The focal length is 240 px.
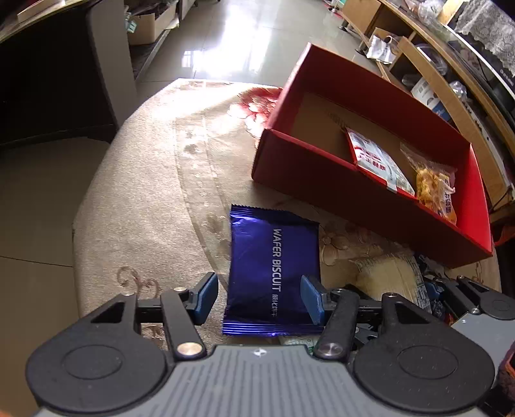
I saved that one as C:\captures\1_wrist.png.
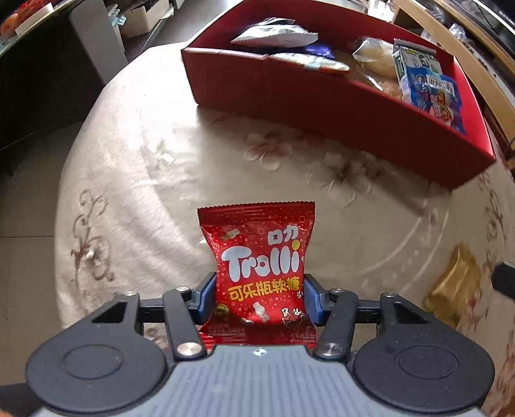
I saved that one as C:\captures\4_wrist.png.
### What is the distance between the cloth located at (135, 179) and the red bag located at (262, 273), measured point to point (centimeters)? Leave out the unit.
13.8

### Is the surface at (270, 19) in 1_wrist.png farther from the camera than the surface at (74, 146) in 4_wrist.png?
Yep

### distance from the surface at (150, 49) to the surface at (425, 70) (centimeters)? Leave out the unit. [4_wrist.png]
34.7

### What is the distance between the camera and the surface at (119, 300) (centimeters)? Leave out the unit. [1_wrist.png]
8.2

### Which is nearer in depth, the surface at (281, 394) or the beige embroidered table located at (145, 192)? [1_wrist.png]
surface at (281, 394)

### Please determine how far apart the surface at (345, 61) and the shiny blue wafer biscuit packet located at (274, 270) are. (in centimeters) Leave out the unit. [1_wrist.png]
25.6

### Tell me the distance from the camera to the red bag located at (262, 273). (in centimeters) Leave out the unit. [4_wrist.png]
13.7

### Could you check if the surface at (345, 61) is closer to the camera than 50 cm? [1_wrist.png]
Yep

